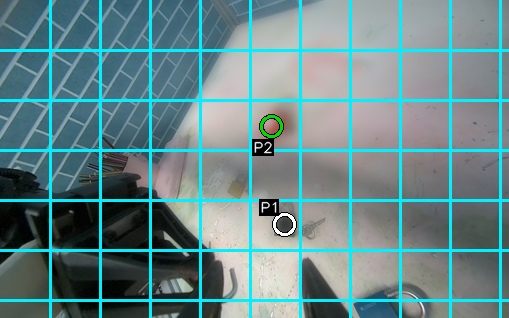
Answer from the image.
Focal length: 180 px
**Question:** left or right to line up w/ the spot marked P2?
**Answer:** Right

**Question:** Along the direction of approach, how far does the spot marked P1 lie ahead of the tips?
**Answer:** ~6 inches

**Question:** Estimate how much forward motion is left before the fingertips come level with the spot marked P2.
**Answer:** ~12 inches

